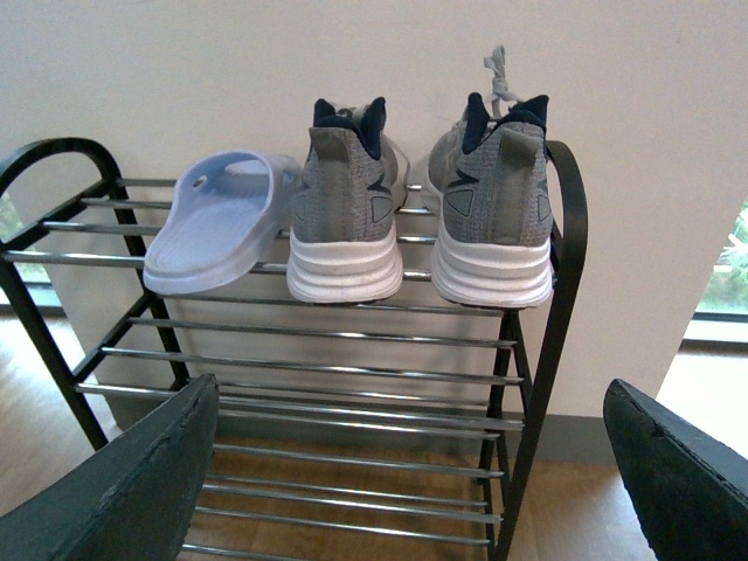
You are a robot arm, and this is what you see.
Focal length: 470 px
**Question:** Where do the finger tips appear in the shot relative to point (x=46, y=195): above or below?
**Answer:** The finger tips appear below point (x=46, y=195) in the shot.

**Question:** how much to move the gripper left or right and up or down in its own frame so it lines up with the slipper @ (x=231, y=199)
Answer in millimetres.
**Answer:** Shift 146 mm left and 82 mm down.

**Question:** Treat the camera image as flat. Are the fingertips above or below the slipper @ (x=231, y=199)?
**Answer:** In the camera image, the fingertips are below the slipper @ (x=231, y=199).

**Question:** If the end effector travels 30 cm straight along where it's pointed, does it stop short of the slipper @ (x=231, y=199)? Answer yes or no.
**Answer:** Yes.

